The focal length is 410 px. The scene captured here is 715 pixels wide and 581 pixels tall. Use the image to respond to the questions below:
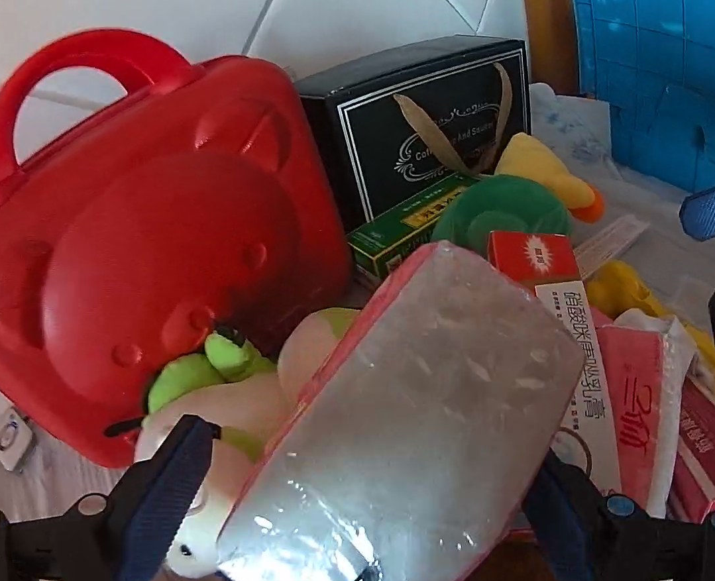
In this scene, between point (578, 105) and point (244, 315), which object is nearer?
point (244, 315)

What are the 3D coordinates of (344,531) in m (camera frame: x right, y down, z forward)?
(-0.002, 0.046, 0.068)

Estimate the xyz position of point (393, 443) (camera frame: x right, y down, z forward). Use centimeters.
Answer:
(0.7, 2.9, 7.3)

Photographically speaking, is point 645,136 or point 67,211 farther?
point 645,136

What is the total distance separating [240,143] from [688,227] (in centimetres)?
23.8

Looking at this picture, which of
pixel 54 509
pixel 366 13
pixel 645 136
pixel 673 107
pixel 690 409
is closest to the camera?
pixel 690 409

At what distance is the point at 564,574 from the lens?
63 mm

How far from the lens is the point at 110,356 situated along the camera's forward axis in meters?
0.209

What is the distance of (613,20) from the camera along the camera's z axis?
1.023 ft

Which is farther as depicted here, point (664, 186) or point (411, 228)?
point (664, 186)

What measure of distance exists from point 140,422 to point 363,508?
22.9 cm

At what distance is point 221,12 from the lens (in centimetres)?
37.7

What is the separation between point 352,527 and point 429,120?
33.3 centimetres

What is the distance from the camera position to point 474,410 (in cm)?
7.4

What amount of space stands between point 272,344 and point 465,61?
319mm

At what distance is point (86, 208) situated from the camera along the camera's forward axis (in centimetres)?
18.1

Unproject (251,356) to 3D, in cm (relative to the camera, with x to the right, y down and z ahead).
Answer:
(-6.6, 4.1, 24.6)

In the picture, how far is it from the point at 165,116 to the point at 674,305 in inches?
16.51

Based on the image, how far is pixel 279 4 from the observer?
41.8cm

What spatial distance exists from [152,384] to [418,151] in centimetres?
30.1

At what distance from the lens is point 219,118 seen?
21.7cm

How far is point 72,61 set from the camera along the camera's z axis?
6.86 inches

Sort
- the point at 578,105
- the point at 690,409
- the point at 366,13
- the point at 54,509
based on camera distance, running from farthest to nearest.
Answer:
1. the point at 578,105
2. the point at 366,13
3. the point at 54,509
4. the point at 690,409
